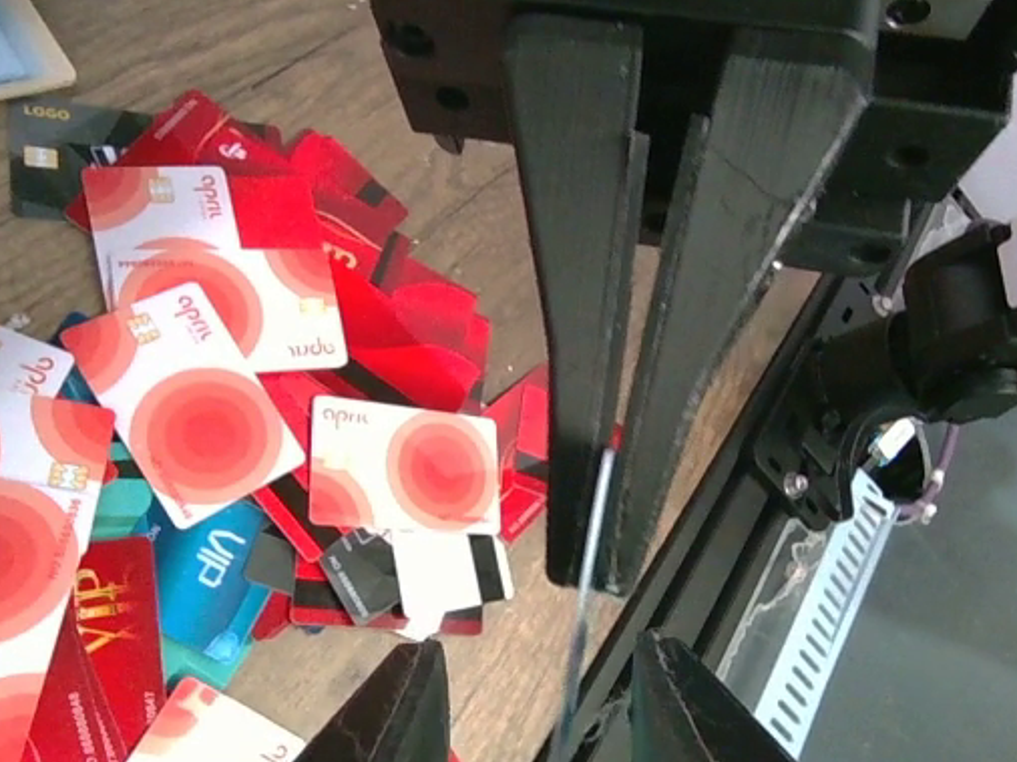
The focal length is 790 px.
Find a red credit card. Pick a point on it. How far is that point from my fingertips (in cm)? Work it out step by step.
Where the fingertips would meet: pixel (541, 686), depth ≈ 9.5 cm
Red credit card: pixel (115, 592), depth ≈ 26.9 cm
Forward = object depth − fingertip depth = 26.9 − 9.5 = 17.4 cm
Right of the fingertips ≈ -14.6 cm
Down from the fingertips ≈ 3.2 cm
Total distance = √(forward² + right² + down²) = √(17.4² + (-14.6)² + 3.2²) = 22.9 cm
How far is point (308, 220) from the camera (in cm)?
35.0
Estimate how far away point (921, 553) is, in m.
0.516
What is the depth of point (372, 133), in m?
0.391
